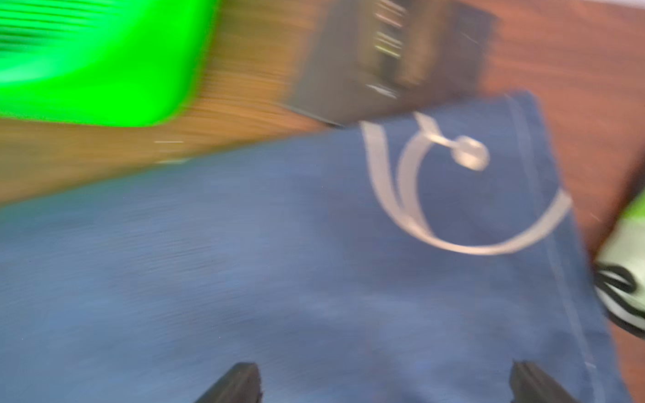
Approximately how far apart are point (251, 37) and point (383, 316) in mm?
232

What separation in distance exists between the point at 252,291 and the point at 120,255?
0.281 feet

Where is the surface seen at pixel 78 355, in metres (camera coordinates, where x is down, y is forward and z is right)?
(0.082, 0.194, -0.137)

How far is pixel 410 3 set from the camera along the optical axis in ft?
0.564

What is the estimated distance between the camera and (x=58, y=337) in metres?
0.198

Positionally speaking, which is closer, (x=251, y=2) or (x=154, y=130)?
(x=154, y=130)

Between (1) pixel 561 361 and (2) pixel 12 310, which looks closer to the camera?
(1) pixel 561 361

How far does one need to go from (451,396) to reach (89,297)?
22.3 cm

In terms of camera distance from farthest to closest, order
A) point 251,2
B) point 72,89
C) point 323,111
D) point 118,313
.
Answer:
point 251,2
point 323,111
point 118,313
point 72,89

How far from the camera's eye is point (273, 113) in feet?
0.814

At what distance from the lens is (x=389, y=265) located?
0.646 ft

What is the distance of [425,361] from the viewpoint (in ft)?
0.591

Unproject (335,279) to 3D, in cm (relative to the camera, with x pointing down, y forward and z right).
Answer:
(4.6, 19.6, 0.9)

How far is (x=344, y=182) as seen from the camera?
0.706 feet

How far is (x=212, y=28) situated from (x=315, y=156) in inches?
5.43

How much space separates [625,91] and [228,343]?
370mm

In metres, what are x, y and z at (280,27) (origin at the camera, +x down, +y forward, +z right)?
(-0.138, 0.271, -0.034)

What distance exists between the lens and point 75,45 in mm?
153

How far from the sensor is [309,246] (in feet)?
0.660

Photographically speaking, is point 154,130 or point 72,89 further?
point 154,130

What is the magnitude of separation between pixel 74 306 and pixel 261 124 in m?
0.157

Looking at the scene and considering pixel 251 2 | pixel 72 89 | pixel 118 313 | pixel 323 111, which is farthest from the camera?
pixel 251 2

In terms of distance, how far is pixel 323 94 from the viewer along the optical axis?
0.808 ft
